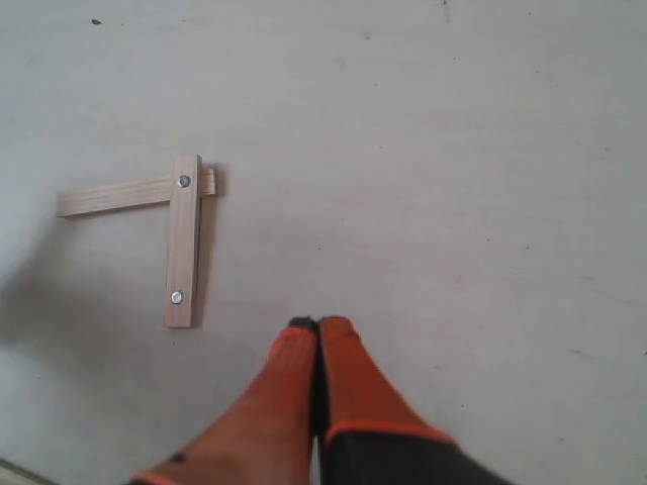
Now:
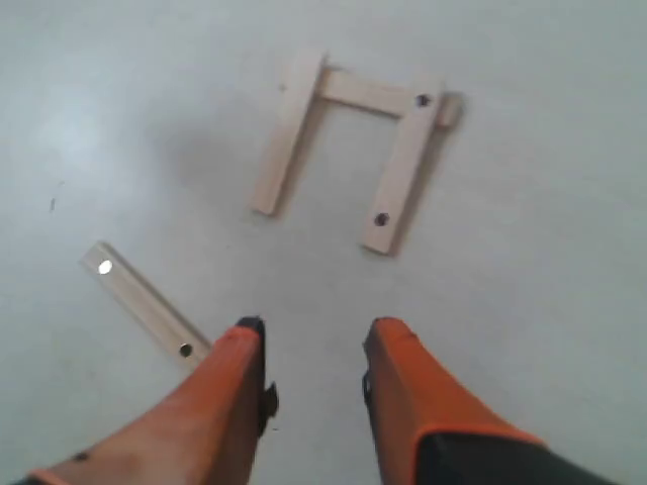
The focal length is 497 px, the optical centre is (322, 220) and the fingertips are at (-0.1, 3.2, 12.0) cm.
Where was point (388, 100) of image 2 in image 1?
[158, 191]
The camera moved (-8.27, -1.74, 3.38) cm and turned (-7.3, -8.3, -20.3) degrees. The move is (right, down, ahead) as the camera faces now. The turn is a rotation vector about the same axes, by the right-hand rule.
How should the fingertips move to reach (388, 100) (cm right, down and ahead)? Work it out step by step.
Same point in image 1: (158, 191)
Lens distortion: small
Without the rotation = (158, 191) rotated by (7.3, 8.3, 20.3) degrees = (261, 88)
Shift in x = 261 - 388 = -127 px
Pixels from centre = 261 - 322 = -61 px
Depth = (focal length · move right - pixels from centre · move ahead) / shift = (497 · (-8.27) - (-61) · 3.38) / (-127) = (-4110.19 - (-206.18)) / (-127) = -3904.01 / (-127) = 30.7 cm
Right of the camera = (x - centre x) · depth / focal length = (388 - 322) · 30.7 / 497 = 4.1 cm
Down from the camera = (y - centre y) · depth / focal length = (100 - 220) · 30.7 / 497 = -7.4 cm
Offset = (right, down, depth) - fingertips = (4.1, -7.4, 30.7) - (-0.1, 3.2, 12.0) = (4.2, -10.6, 18.7) cm
Between the fingers? no
